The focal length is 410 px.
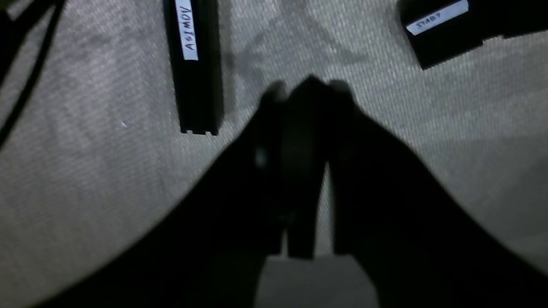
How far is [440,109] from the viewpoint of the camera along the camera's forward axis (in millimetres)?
646

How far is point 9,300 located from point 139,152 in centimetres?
62.0

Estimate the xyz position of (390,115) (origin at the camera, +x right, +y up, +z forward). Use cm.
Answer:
(19.7, 6.5, 66.5)

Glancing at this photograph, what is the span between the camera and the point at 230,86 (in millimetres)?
659

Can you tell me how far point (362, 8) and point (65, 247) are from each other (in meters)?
0.802

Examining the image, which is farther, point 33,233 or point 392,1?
point 33,233

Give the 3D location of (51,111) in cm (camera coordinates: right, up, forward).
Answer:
(-36.0, 7.2, 73.7)

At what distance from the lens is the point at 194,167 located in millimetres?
791

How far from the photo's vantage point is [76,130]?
0.760m

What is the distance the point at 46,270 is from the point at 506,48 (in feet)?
3.448

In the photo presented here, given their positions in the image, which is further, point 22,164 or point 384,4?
point 22,164

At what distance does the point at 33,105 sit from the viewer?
73.5 cm

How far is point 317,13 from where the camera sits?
1.875 feet

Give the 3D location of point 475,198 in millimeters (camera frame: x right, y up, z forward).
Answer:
(400, -90, 765)

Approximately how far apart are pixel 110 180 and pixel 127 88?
0.215m

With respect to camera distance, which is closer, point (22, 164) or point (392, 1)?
point (392, 1)

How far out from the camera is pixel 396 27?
572mm

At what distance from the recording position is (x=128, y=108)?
2.362 feet

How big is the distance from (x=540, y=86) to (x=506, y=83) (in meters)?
0.057

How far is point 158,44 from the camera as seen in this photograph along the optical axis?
0.640m

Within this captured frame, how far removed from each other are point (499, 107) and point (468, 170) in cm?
14.1
